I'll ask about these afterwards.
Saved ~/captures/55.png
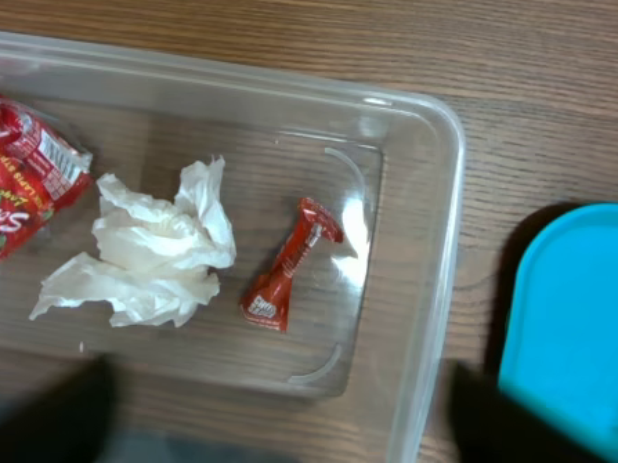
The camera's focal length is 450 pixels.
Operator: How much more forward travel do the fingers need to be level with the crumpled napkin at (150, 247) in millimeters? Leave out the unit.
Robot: 128
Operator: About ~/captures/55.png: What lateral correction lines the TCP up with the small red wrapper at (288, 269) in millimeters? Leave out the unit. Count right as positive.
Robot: +4
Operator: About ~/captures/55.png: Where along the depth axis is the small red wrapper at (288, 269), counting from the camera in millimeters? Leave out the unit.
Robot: 256
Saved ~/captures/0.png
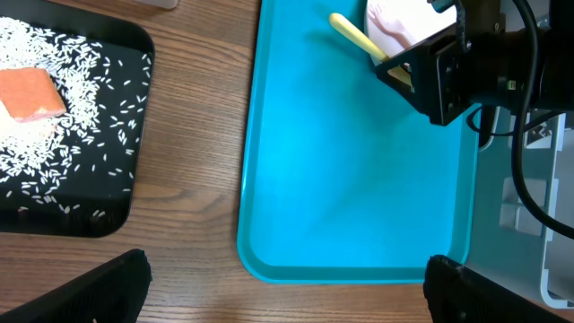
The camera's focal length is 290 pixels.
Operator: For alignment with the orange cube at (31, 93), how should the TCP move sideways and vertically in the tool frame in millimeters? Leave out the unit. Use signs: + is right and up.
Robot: [-214, +18]
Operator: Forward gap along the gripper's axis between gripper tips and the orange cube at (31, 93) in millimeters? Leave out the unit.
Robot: 170
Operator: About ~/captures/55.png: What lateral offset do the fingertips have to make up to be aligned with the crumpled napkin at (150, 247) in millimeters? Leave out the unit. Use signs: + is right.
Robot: -67
